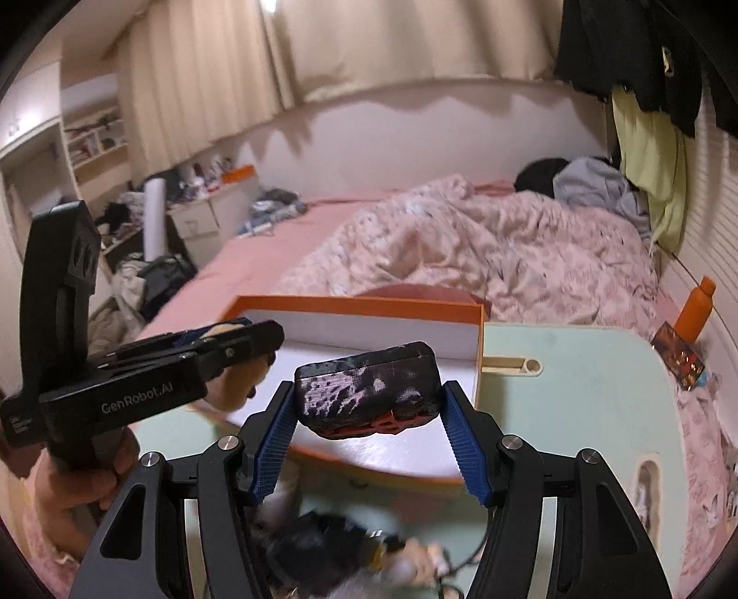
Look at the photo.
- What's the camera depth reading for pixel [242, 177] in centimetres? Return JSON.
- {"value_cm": 133.5}
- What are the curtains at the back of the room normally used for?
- They are used to cover a window to block light and give privacy.
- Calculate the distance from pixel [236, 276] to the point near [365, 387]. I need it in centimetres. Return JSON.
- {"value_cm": 104.7}
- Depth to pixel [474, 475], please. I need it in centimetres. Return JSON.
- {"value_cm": 6.8}
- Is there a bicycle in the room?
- No, there isn't.
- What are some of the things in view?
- There are two black grippers, an open box, a dark patterned item, a small table, a bed with pink bedding, curtains, hanging clothes and a bottle.
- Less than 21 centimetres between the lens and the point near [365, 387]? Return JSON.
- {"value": true}
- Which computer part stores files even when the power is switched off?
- The hard drive or SSD.
